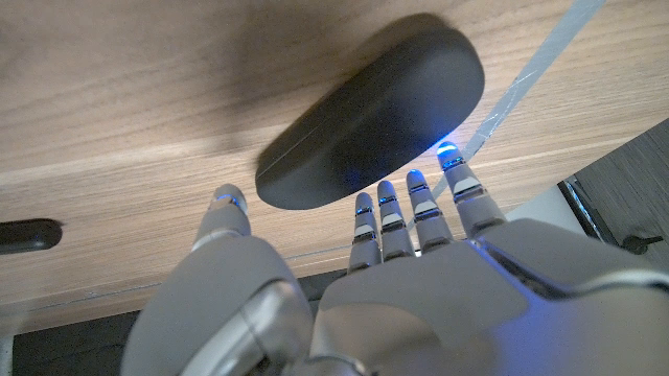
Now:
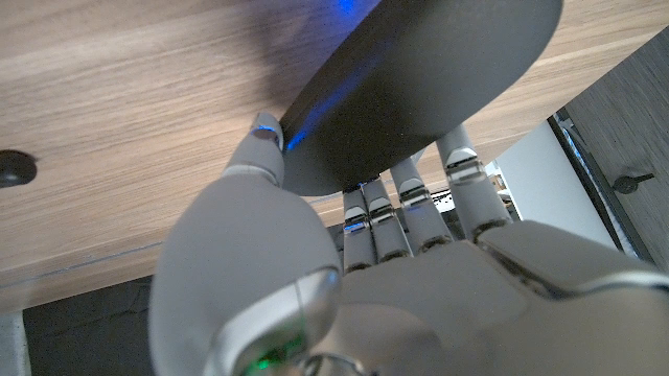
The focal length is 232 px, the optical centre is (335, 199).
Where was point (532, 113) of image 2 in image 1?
[526, 189]
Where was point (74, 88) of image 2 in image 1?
[108, 179]
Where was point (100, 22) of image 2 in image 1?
[140, 142]
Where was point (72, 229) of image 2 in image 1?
[80, 272]
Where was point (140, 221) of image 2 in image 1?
[145, 267]
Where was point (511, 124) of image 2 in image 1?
[506, 197]
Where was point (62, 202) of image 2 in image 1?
[76, 253]
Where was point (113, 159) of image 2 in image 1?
[130, 223]
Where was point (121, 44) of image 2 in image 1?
[154, 153]
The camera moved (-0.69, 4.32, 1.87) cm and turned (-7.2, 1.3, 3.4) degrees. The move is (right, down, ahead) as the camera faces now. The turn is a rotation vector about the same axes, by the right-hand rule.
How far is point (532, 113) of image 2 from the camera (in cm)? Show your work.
In image 1: (526, 189)
Lens distortion: small, but non-square pixels can throw off triangulation
Depth by eye ~ 36.9 cm
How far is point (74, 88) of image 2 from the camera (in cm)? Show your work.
In image 1: (108, 179)
Lens distortion: small, but non-square pixels can throw off triangulation
Depth by eye ~ 15.7 cm
